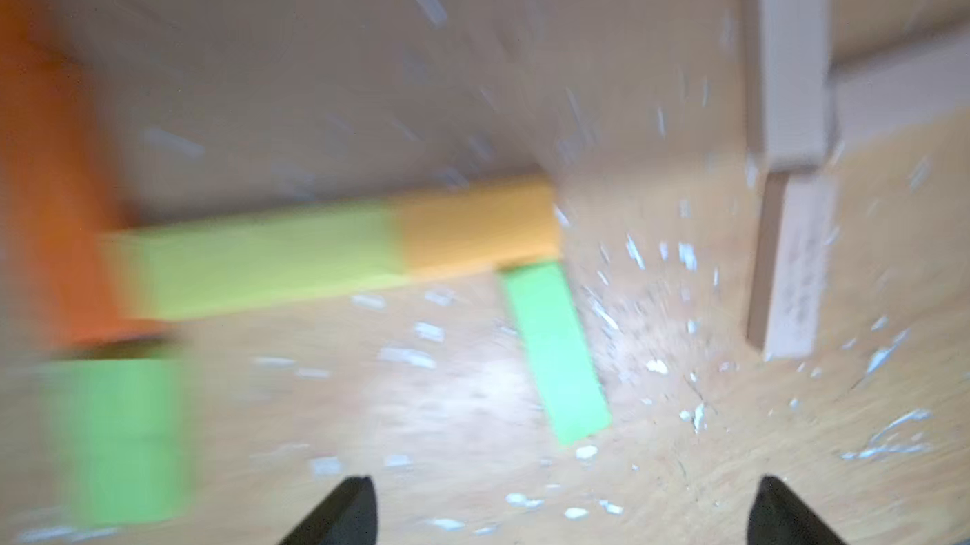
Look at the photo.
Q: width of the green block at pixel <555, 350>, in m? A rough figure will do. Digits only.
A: 0.03
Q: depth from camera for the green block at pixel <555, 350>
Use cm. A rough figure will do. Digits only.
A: 19
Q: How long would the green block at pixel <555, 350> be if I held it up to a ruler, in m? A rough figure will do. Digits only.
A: 0.08
